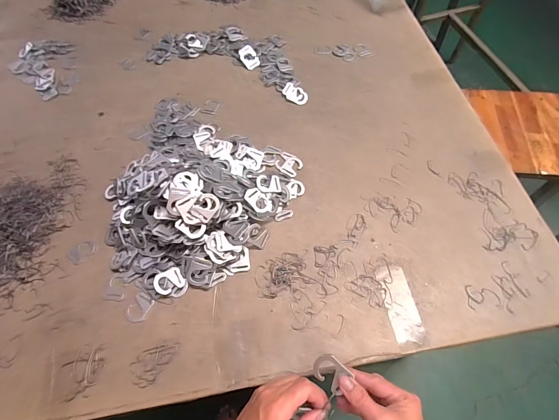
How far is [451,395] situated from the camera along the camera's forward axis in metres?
1.11

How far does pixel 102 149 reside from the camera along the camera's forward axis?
0.68 meters

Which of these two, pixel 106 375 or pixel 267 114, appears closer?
pixel 106 375

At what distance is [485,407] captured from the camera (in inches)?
43.80

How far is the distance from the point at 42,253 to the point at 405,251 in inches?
24.91

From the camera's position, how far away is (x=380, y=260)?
54.6 centimetres

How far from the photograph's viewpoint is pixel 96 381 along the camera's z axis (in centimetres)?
47.0

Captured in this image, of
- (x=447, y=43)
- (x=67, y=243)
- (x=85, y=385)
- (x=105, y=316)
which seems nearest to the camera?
(x=85, y=385)

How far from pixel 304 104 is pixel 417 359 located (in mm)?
1014

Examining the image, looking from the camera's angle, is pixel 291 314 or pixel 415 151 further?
pixel 415 151

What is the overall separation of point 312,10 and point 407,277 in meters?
0.76

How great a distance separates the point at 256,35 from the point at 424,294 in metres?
0.74

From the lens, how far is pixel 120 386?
1.521 ft

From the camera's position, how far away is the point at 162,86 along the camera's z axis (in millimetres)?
761

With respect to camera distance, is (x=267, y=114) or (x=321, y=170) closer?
(x=321, y=170)

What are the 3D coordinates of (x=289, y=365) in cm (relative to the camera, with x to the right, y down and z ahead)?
(1.5, 23.2, 47.9)

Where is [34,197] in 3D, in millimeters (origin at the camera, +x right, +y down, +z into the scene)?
(-465, -24, 610)

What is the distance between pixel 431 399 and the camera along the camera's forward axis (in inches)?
44.27

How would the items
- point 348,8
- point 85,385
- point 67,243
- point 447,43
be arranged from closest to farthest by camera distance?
1. point 85,385
2. point 67,243
3. point 348,8
4. point 447,43

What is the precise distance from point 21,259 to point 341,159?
60.8 centimetres

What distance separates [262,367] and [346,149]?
0.43 m

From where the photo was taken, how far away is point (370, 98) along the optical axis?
0.71 m

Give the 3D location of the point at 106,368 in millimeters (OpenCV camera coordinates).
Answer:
(-257, 235, 479)
